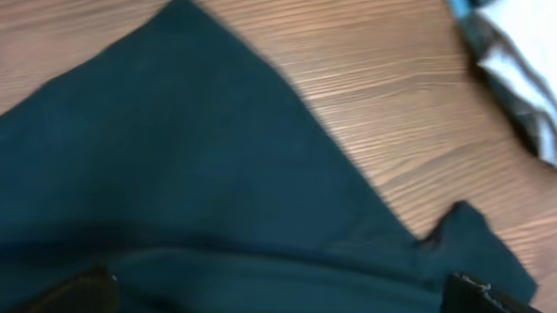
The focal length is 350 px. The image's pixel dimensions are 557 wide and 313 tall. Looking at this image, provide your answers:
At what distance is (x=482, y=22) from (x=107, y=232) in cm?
50.1

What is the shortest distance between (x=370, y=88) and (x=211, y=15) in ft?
0.67

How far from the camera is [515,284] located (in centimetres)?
44.6

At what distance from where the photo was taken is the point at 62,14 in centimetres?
34.3

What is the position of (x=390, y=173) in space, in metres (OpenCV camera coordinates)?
(0.136, 0.021, 0.420)

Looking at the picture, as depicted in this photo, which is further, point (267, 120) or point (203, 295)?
point (267, 120)

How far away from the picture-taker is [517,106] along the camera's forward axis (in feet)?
1.47

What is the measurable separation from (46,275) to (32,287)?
15 mm

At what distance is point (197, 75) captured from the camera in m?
0.37

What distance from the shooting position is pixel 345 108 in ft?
1.36

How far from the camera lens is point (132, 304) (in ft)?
1.07

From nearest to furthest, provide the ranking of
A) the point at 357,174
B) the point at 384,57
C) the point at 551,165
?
the point at 357,174 → the point at 384,57 → the point at 551,165

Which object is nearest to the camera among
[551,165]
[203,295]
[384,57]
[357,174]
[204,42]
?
[203,295]

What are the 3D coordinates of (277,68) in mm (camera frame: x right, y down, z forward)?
(-1, -100, 398)

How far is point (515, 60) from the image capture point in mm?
413

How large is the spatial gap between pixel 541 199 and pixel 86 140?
0.58m

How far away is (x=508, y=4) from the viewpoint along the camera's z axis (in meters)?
0.41

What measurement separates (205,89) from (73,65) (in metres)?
0.13

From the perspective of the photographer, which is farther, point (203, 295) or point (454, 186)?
point (454, 186)

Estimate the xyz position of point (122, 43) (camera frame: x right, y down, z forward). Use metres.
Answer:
(-0.160, -0.116, 0.355)

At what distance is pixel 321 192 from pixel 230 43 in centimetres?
19.5

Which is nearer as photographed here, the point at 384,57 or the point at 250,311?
the point at 250,311

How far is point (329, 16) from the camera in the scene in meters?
0.43
